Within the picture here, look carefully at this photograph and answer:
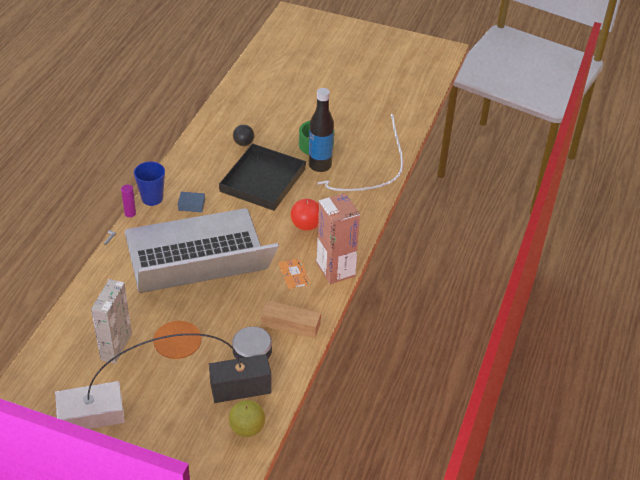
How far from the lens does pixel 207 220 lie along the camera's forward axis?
2.494m

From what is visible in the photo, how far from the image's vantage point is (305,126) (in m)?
2.713

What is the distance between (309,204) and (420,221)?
1.374m

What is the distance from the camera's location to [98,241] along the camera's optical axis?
3.650m

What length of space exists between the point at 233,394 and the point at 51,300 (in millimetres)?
1511

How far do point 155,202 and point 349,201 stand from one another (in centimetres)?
53.0

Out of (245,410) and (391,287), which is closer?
(245,410)

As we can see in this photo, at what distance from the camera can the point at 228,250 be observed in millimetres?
2423

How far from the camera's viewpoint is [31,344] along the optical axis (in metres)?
2.223

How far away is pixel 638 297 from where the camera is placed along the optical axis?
3.544 m

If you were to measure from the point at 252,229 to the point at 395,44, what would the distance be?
893 mm

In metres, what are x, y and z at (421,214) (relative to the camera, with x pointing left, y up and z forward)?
(-0.371, 0.093, 3.802)

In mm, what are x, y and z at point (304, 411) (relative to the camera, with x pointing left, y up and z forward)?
(47, -522, 3165)

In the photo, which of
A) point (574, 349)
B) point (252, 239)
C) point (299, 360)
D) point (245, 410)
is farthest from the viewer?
point (574, 349)

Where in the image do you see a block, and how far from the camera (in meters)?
(291, 319), 2.245 meters

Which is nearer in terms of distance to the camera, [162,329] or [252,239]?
[162,329]

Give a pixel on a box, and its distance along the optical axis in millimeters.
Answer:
(337,238), 2276 millimeters

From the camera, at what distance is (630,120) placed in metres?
4.238

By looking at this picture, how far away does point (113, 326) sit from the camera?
213.0 cm
